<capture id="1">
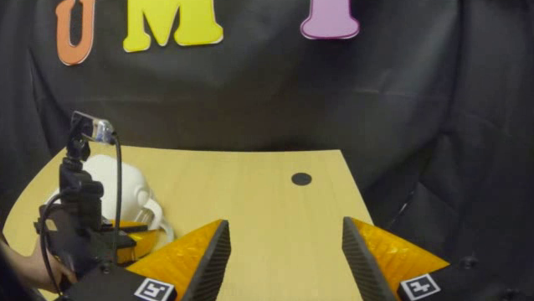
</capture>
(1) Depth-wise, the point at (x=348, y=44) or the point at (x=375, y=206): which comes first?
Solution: The point at (x=348, y=44).
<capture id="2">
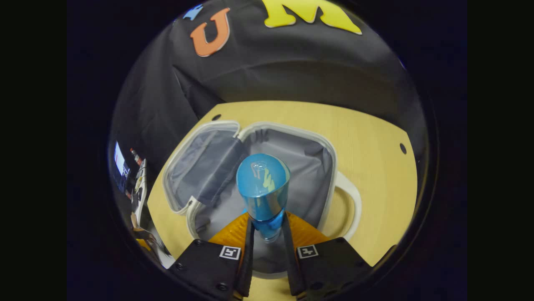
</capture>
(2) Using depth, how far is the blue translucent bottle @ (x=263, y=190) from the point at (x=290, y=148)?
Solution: 26.0 cm.
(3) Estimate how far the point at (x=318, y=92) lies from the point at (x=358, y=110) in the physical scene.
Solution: 21.7 cm.
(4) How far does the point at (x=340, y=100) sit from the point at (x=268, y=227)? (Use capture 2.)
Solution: 57.3 cm.
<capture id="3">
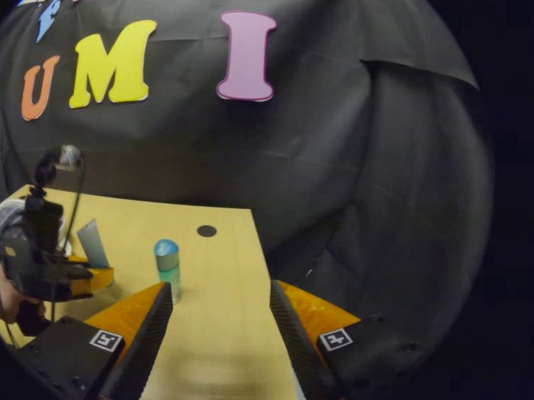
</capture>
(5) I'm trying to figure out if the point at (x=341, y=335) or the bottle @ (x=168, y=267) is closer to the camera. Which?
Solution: The point at (x=341, y=335).
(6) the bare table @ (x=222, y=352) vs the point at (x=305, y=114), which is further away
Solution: The point at (x=305, y=114).
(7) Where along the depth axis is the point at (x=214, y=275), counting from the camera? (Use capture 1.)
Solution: 12.0 cm.
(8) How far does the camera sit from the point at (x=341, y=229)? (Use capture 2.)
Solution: 19.3 cm.
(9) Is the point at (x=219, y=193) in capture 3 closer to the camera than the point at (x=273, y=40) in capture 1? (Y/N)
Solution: N.
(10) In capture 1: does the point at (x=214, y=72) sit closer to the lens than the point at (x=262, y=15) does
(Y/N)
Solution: N.
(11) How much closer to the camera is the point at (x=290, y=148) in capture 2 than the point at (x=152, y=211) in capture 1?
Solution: 18.6 cm.
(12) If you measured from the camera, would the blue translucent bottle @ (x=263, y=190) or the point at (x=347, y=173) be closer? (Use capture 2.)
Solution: The blue translucent bottle @ (x=263, y=190).
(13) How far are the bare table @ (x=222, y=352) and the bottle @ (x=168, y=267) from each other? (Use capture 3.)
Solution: 21.7 cm.
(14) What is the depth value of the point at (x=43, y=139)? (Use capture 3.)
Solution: 53.4 cm.
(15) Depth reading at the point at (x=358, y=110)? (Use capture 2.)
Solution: 45.7 cm.
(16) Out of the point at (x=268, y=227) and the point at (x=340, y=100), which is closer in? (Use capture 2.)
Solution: The point at (x=268, y=227).
